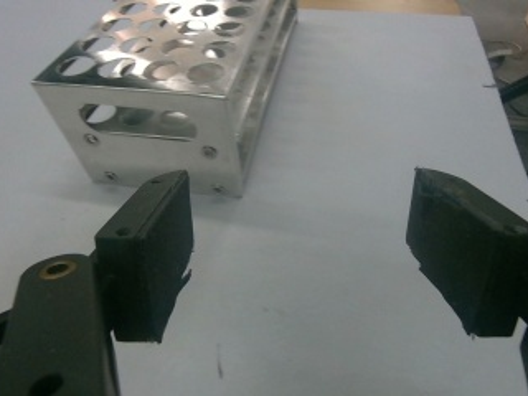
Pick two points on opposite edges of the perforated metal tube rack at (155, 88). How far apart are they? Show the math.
True span ≈ 13.6 cm
Edges: (37, 77), (267, 98)
Apparent span = √((267 - 37)² + (98 - 77)²) = 231 px
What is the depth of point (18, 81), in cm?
31.8
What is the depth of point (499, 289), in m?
0.073
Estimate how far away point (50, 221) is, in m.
0.213
